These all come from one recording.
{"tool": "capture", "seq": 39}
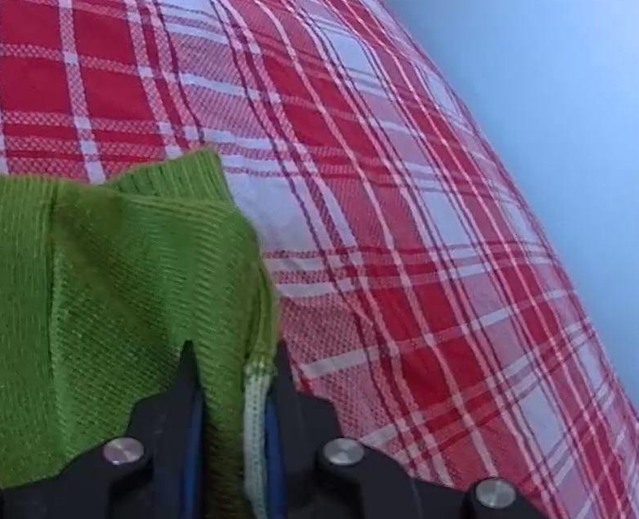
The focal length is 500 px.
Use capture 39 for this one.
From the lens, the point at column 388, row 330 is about 26.5 centimetres away.
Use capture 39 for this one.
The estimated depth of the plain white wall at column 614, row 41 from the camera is 105.4 centimetres.
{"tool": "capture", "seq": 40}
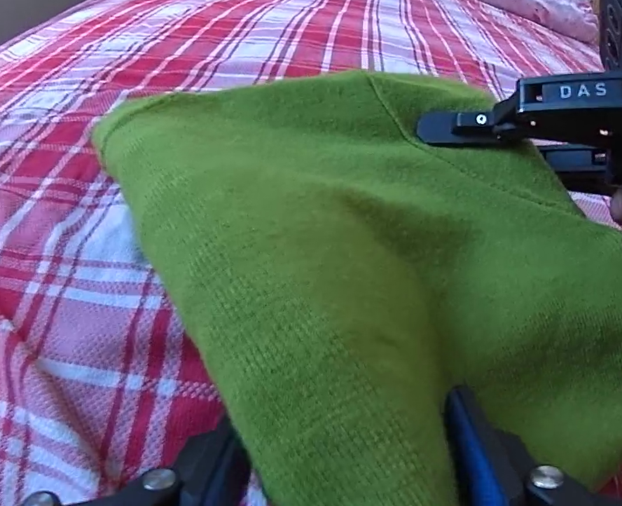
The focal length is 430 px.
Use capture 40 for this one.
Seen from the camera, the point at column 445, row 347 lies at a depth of 13.5 centimetres.
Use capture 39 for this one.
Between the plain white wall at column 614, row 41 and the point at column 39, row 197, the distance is 138.7 centimetres.
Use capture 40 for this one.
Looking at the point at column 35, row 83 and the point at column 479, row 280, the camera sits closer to the point at column 479, row 280.
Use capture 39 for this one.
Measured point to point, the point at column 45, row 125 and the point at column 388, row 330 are 19.9 centimetres apart.
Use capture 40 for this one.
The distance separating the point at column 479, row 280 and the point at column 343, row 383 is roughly 8.0 centimetres.
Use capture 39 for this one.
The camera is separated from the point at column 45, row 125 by 18.3 centimetres.
